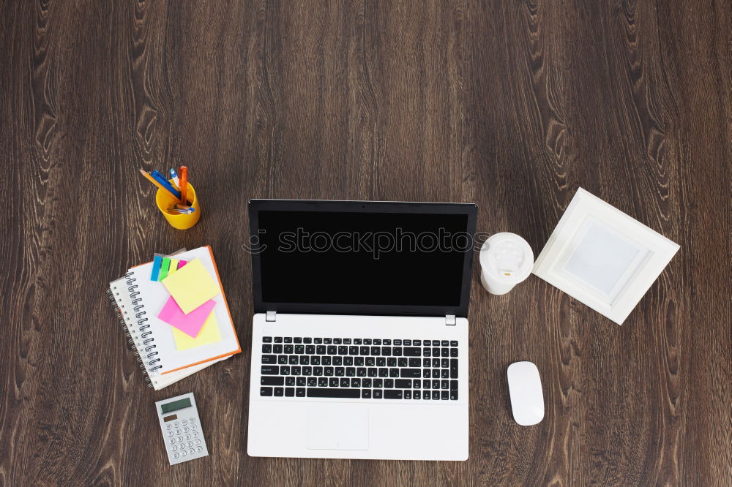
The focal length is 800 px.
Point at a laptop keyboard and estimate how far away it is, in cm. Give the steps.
Position in the image: (359, 368)
Opposite edges: (262, 365), (457, 370)
Apparent span = √((457 - 262)² + (370 - 365)²) = 195 px
Actual span ≈ 33.9 cm
Distance = focal length × actual span / apparent span = 800 × 33.9 / 195 = 139.1 cm
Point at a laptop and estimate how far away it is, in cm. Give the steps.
Position in the image: (359, 329)
Opposite edges: (357, 456), (361, 202)
Apparent span = √((361 - 357)² + (456 - 202)²) = 254 px
Actual span ≈ 44.0 cm
Distance = focal length × actual span / apparent span = 800 × 44.0 / 254 = 138.6 cm
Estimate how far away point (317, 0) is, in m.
1.55
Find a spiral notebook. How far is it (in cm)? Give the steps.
Position in the image: (160, 334)
Opposite edges: (125, 276), (206, 366)
Apparent span = √((206 - 125)² + (366 - 276)²) = 121 px
Actual span ≈ 21.3 cm
Distance = focal length × actual span / apparent span = 800 × 21.3 / 121 = 140.8 cm
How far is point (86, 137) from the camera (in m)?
1.50
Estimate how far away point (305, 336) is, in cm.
140.1
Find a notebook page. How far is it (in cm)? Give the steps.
Position in the image: (165, 330)
Opposite edges: (151, 262), (202, 360)
Apparent span = √((202 - 151)² + (360 - 262)²) = 110 px
Actual span ≈ 19.4 cm
Distance = focal length × actual span / apparent span = 800 × 19.4 / 110 = 141.1 cm
